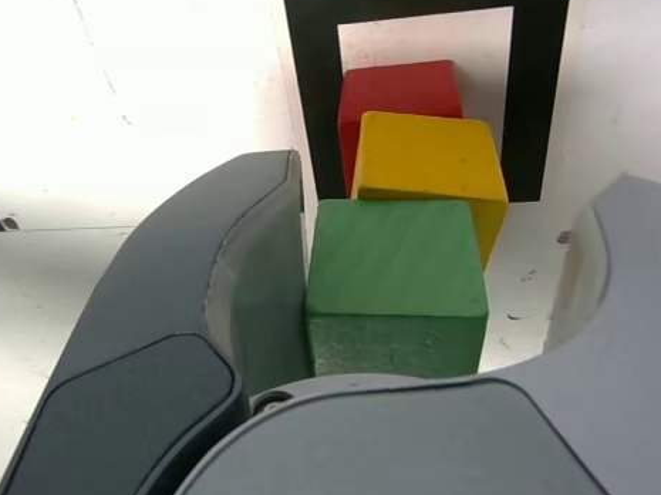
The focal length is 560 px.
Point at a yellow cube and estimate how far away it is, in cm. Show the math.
Position in the image: (431, 160)
Edge pixels: (355, 175), (507, 196)
Span in the image = √((507 - 355)² + (196 - 175)²) = 153 px
Real span ≈ 4.0 cm
Depth = focal length × real span / span in the image = 560 × 4.0 / 153 = 14.6 cm
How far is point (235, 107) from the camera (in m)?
0.227
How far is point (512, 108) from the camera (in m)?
0.213
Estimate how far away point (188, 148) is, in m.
0.244
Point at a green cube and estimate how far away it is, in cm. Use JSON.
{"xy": [395, 278], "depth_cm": 12.4}
